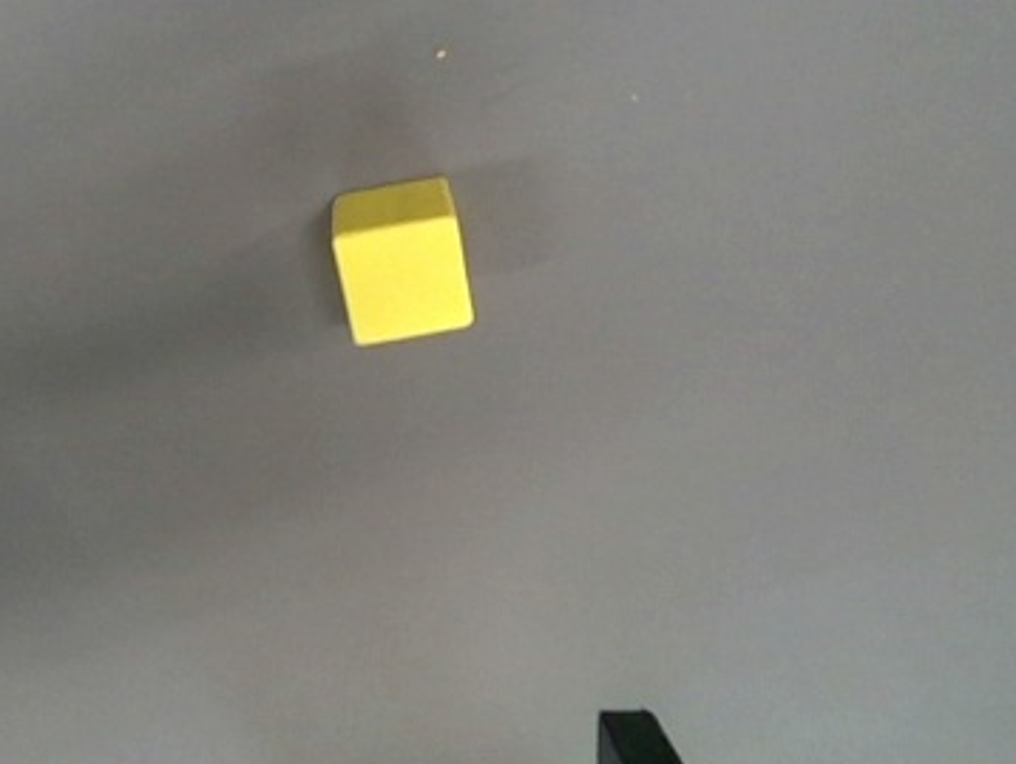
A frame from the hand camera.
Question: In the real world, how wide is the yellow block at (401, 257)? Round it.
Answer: 5 cm

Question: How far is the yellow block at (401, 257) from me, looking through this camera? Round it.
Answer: 43 cm

